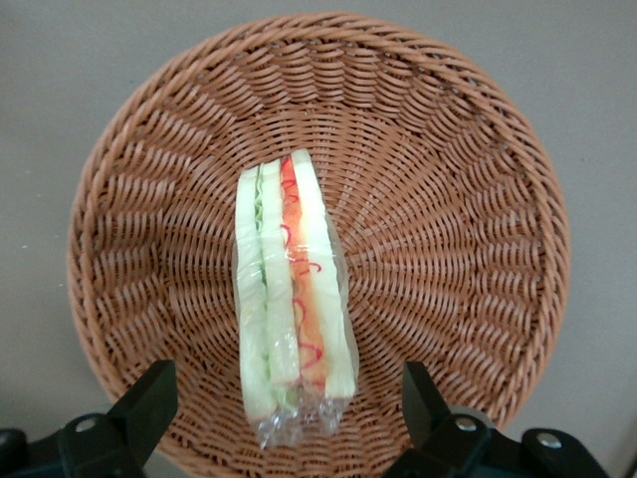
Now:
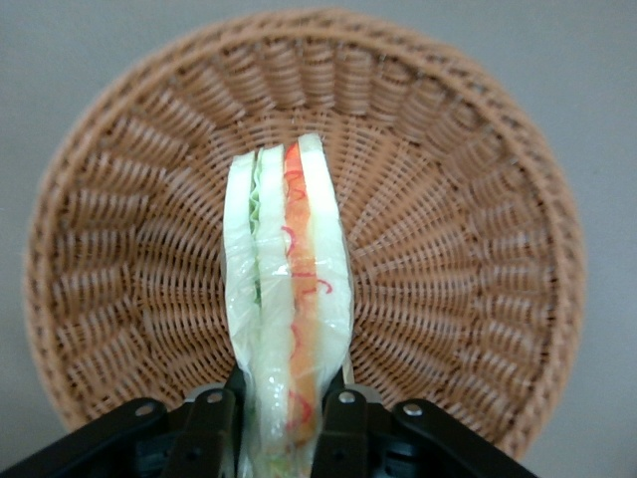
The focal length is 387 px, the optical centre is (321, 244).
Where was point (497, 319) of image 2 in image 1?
[492, 293]
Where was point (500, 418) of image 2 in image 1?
[494, 381]
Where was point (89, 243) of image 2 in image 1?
[123, 224]
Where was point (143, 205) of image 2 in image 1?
[170, 191]
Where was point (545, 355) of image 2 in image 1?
[535, 322]
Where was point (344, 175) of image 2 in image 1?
[353, 162]
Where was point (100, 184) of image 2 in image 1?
[134, 170]
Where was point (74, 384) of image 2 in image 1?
[111, 350]
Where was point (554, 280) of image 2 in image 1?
[543, 254]
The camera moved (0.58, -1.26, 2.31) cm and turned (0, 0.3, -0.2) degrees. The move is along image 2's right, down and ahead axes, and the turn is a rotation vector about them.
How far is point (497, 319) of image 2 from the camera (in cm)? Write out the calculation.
Match in image 1: (492, 293)
Lens distortion: small
Corrected for the turn = (492, 293) rotated by (0, -0.3, 0.2) degrees = (489, 293)
Disparity in y = 293 - 319 = -26 px
Pixels from centre = 293 - 244 = 49 px
Depth = (focal length * move down - pixels from centre * move ahead) / disparity = (387 * (-1.26) - 49 * 2.31) / (-26) = (-487.62 - 113.19) / (-26) = -600.81 / (-26) = 23.1 cm
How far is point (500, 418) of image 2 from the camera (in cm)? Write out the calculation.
Match in image 1: (494, 381)
Lens distortion: small
Corrected for the turn = (494, 381) rotated by (0, -0.3, 0.2) degrees = (491, 381)
Disparity in y = 381 - 418 = -37 px
Pixels from centre = 381 - 244 = 137 px
Depth = (focal length * move down - pixels from centre * move ahead) / disparity = (387 * (-1.26) - 137 * 2.31) / (-37) = (-487.62 - 316.47) / (-37) = -804.09 / (-37) = 21.7 cm
